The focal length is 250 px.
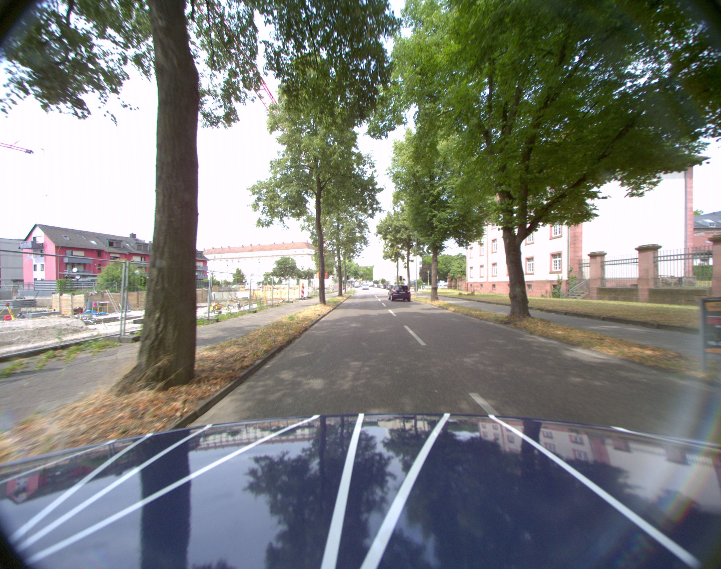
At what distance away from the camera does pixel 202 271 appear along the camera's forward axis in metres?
79.6

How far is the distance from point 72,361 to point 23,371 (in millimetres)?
596

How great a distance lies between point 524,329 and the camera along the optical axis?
829cm

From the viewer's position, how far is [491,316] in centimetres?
1185

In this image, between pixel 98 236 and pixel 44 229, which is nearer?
pixel 44 229

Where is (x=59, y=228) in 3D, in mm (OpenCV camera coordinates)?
(-62507, -12179, 52334)

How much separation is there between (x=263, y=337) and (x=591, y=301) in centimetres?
2235

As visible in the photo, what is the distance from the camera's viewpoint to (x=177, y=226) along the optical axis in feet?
10.9

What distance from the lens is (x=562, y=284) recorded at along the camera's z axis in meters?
23.1

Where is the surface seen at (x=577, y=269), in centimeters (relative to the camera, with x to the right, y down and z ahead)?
(1836, -148, 2157)

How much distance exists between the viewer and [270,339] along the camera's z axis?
7.48 meters

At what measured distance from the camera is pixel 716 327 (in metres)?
3.95

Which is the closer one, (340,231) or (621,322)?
(621,322)

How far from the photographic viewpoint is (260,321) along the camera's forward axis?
10987mm

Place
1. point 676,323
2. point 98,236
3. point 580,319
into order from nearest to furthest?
point 676,323
point 580,319
point 98,236

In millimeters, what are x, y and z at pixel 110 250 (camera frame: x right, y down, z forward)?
(-55024, -8086, 55500)

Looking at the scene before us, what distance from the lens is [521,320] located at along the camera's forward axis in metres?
8.96

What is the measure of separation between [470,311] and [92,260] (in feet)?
239

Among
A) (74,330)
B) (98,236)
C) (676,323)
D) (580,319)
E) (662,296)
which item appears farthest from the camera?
(98,236)

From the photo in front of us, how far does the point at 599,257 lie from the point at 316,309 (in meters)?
21.8

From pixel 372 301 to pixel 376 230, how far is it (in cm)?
1440

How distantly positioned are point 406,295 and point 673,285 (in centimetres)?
1815

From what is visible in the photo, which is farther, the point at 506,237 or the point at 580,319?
the point at 580,319
